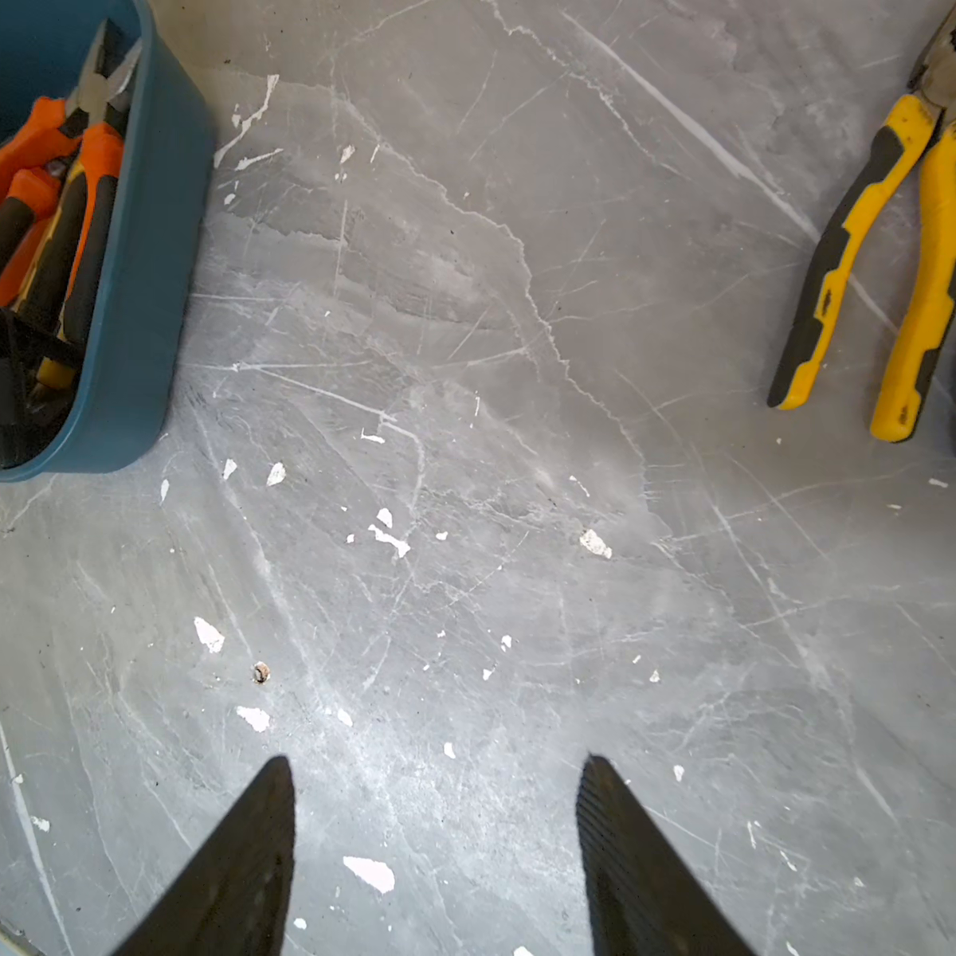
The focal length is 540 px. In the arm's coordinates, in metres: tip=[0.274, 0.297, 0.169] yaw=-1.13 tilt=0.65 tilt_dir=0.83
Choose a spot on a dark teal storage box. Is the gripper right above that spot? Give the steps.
Dark teal storage box: pixel (148, 289)
Where the gripper would land: (520, 645)
Error right in the image ~ -0.176 m
Error up in the image ~ 0.159 m
Image right, in the arm's axes = (cos(yaw), sin(yaw)) = (cos(-1.13), sin(-1.13)) = (0.427, -0.904)
Image up, in the arm's axes = (-sin(yaw), cos(yaw)) = (0.904, 0.427)
Move = error right * image right + error up * image up = -0.176 * (0.427, -0.904) + 0.159 * (0.904, 0.427) = (0.069, 0.227) m
New position = tip + move = (0.274, 0.297) + (0.069, 0.227) = (0.343, 0.524) m
Length of the move = sqrt(0.069**2 + 0.227**2) = 0.237 m
Lined up (within 0.02 m)? 0.237 >= 0.02, so no
